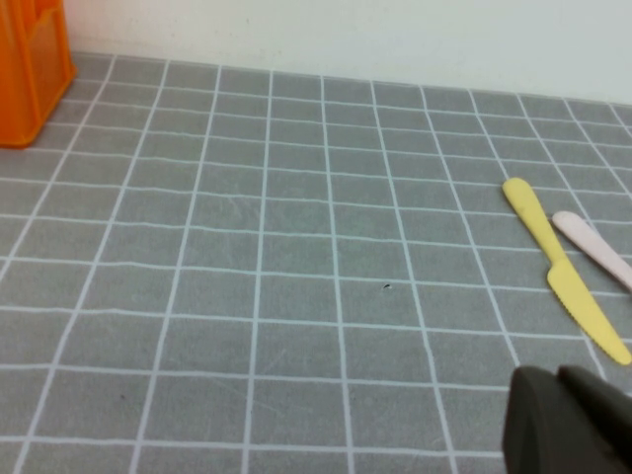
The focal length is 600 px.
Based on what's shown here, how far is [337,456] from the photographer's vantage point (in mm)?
291

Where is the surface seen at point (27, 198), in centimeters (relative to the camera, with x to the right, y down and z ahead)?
(-18.9, -3.4, 39.7)

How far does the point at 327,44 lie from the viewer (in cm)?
55.4

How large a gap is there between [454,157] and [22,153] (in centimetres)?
33.0

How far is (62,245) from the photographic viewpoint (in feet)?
1.216

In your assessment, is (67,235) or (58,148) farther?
(58,148)

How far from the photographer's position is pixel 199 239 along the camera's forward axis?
0.390 metres

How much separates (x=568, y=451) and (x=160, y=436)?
0.236 metres

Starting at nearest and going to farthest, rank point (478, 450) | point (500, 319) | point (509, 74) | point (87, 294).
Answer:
1. point (478, 450)
2. point (87, 294)
3. point (500, 319)
4. point (509, 74)

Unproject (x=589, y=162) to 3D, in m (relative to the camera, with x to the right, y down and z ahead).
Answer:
(0.231, -0.074, 0.507)

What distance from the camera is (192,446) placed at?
0.935 ft

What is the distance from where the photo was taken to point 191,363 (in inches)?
12.50

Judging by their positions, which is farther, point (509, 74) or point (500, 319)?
point (509, 74)

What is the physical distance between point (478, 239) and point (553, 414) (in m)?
0.339

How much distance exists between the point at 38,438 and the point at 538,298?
0.982 ft

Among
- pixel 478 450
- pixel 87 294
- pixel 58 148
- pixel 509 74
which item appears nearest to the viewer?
pixel 478 450

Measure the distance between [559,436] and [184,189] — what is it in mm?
367

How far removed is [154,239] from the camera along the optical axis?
0.385 meters

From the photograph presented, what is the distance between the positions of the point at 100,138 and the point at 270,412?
265mm

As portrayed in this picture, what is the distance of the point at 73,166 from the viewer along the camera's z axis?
42.8 centimetres

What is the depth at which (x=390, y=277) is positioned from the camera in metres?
0.386

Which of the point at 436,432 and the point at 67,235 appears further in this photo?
the point at 67,235

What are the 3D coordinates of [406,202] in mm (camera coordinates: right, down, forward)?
(69, -35, 446)
